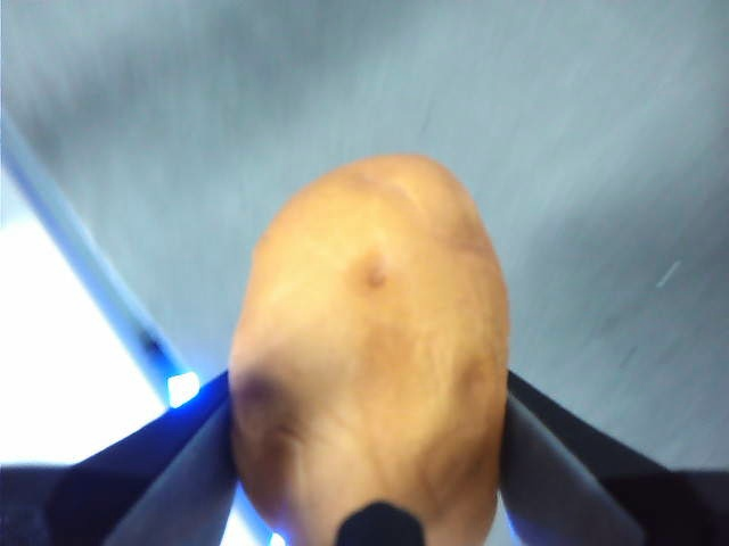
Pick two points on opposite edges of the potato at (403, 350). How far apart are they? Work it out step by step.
Real size: about 5.4 cm
Edges: (231, 350), (508, 350)
Size in pixels = 508 - 231 = 277 px
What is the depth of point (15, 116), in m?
0.396
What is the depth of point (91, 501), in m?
0.061
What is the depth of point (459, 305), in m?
0.092
